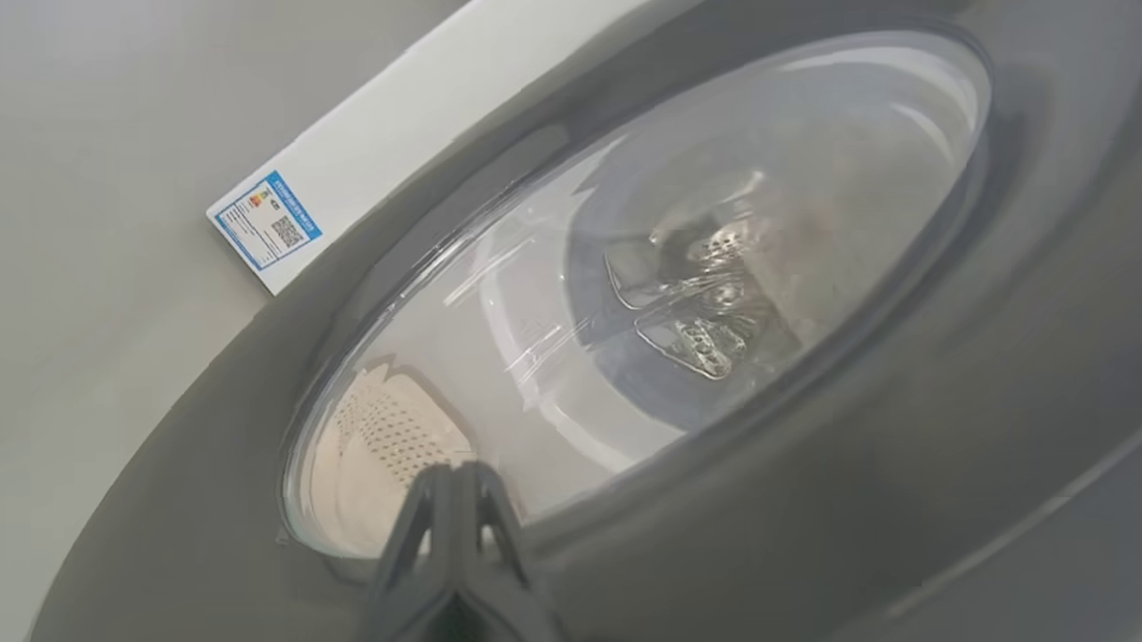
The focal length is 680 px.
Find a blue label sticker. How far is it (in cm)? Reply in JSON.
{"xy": [269, 226], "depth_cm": 61.8}
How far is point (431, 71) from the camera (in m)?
0.479
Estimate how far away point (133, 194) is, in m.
0.662
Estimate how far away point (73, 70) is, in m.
0.650
